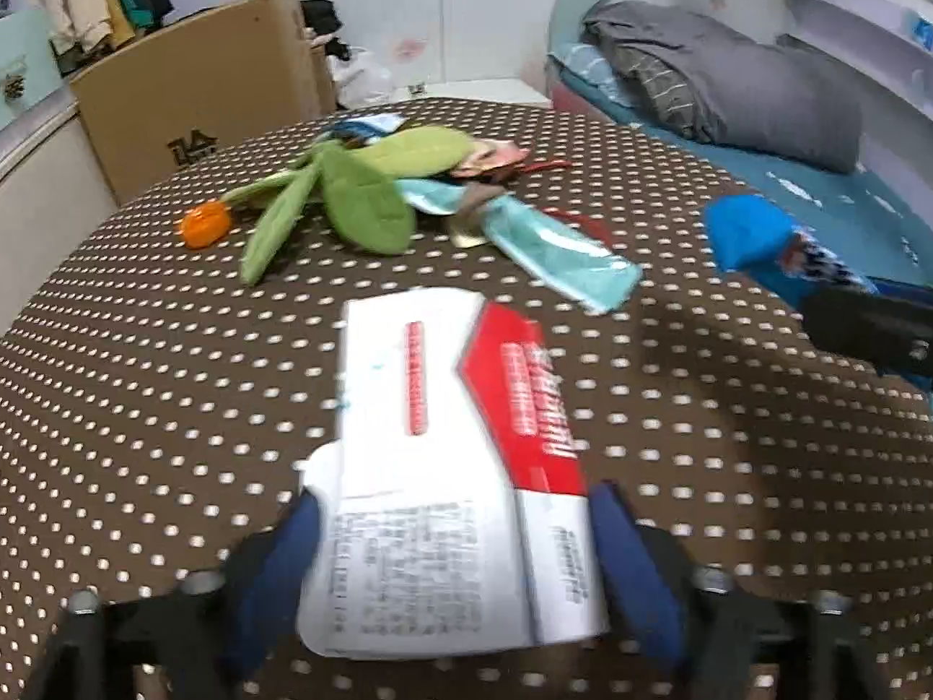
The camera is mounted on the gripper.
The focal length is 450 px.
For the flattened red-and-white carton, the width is 0.076 m.
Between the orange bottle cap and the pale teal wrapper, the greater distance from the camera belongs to the orange bottle cap.
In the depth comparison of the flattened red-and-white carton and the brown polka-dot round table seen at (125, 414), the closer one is the flattened red-and-white carton.
